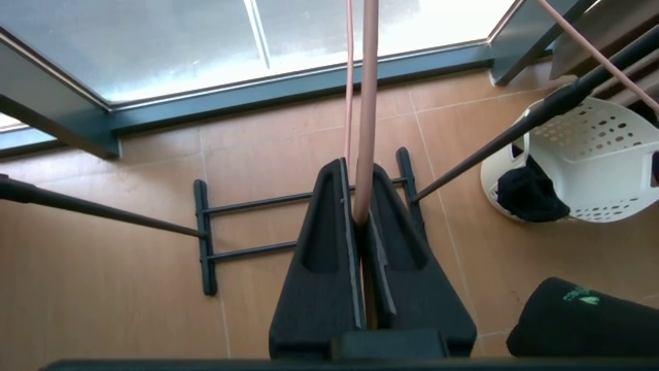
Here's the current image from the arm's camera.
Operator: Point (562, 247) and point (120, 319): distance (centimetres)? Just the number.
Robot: 150.7
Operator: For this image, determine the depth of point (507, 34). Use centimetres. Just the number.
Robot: 118.4
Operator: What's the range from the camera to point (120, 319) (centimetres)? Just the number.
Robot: 107.7
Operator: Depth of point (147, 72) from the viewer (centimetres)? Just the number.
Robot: 109.5
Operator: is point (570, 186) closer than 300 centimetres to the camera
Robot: yep
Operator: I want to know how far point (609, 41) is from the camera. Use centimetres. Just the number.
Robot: 102.0
